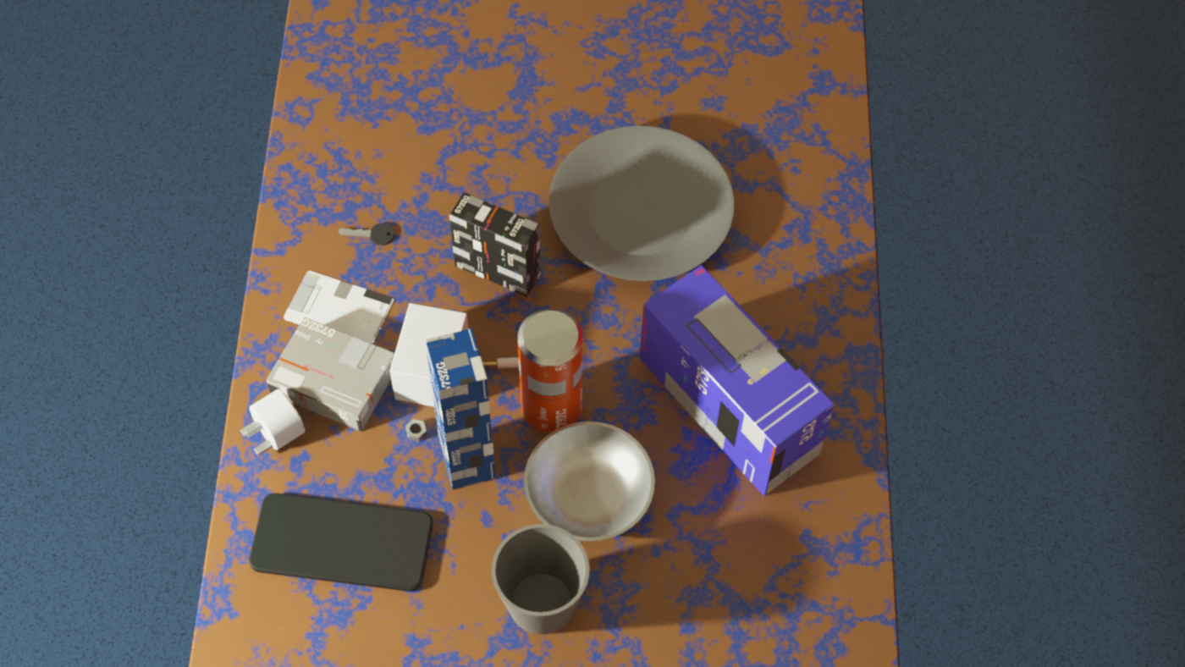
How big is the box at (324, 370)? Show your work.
True size ≈ 9.4 cm
Edge pixels: (283, 353), (381, 394)
Size in pixels = sqrt((381 - 283)^2 + (394 - 353)^2) = 106 px
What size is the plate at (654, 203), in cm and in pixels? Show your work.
True size ≈ 17.0 cm
Edge pixels: (549, 203), (733, 203)
Size in pixels = 733 - 549 = 184 px
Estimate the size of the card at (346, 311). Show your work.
True size ≈ 8.5 cm
Edge pixels: (295, 294), (382, 323)
Size in pixels = sqrt((382 - 295)^2 + (323 - 294)^2) = 92 px
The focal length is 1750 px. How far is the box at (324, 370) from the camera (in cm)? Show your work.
Distance from the camera = focal length * true size / size in pixels = 1750 * 9.4 / 106 = 155.2 cm
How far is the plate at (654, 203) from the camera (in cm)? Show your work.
Distance from the camera = focal length * true size / size in pixels = 1750 * 17.0 / 184 = 161.7 cm
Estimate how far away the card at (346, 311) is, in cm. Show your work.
Distance from the camera = focal length * true size / size in pixels = 1750 * 8.5 / 92 = 161.7 cm
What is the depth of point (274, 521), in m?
1.471
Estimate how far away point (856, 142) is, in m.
1.678
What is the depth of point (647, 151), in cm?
165.7
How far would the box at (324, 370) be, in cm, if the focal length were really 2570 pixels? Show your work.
Distance from the camera = focal length * true size / size in pixels = 2570 * 9.4 / 106 = 227.9 cm
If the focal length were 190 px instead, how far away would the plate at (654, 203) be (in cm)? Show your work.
Distance from the camera = focal length * true size / size in pixels = 190 * 17.0 / 184 = 17.6 cm
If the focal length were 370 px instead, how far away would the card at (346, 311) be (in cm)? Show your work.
Distance from the camera = focal length * true size / size in pixels = 370 * 8.5 / 92 = 34.2 cm
